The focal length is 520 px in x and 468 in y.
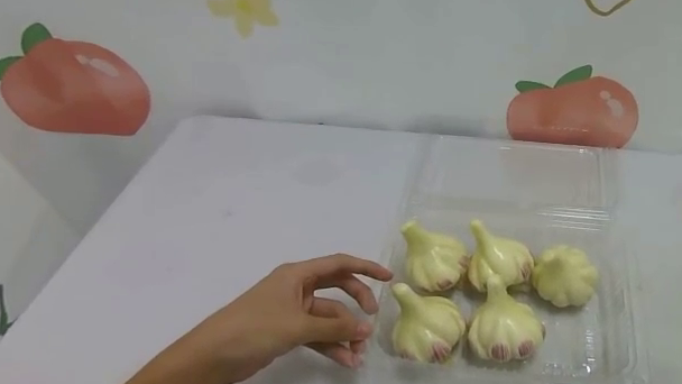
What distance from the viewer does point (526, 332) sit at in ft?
1.32

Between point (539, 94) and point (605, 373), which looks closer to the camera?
point (605, 373)

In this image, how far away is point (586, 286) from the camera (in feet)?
1.41

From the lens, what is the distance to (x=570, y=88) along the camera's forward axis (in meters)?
0.54

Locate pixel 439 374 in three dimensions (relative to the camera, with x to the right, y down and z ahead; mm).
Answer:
(84, 172, 450)

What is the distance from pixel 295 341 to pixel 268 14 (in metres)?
0.38

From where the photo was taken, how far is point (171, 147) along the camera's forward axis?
27.84 inches

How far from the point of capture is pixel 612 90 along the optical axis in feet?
1.72

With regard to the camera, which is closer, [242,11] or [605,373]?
[605,373]

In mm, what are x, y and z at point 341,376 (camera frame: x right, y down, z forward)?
(3, 171, 467)

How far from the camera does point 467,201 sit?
57.0cm

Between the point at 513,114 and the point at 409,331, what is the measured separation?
1.039 ft

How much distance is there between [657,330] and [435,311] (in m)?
0.20

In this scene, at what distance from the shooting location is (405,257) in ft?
1.59

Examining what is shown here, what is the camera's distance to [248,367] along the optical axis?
15.76 inches

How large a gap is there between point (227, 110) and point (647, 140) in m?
0.53

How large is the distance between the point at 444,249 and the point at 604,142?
272 mm

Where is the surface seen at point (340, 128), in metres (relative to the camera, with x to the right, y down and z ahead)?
(0.001, -0.089, 0.683)

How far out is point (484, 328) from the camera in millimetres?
415

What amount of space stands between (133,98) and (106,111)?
3.5 centimetres
